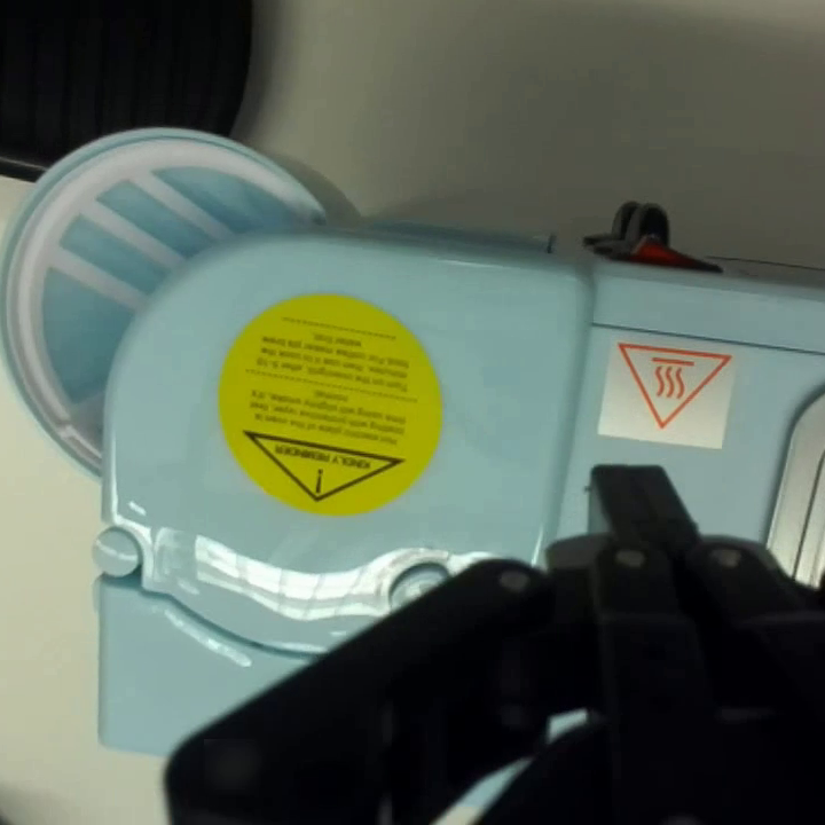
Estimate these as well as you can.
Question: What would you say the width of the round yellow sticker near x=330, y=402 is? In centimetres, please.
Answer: About 6 cm.

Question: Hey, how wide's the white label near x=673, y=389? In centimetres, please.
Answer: About 3 cm, judging by the image.

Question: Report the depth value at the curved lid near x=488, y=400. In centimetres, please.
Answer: It's roughly 24 cm from the lens.

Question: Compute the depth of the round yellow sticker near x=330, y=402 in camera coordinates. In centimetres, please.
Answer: It's roughly 24 cm from the lens.

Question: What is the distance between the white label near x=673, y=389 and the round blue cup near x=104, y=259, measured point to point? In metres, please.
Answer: Straight line: 0.18 m.

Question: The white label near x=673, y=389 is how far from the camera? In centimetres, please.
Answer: Maybe 24 cm.

